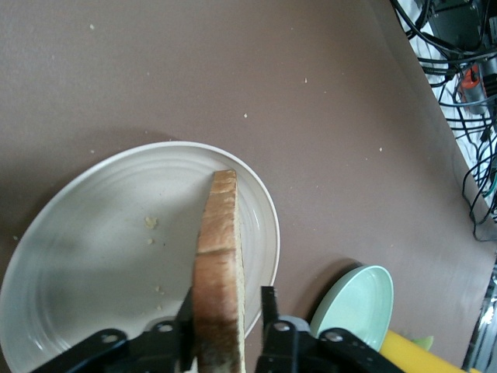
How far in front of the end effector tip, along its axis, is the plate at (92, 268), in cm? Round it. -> Approx. 3 centimeters.
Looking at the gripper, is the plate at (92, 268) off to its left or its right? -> Left.
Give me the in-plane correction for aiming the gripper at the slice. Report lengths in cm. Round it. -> Left by 0 centimeters; up by 3 centimeters.
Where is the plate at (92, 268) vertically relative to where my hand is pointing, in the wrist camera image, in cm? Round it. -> Up by 1 centimeter.
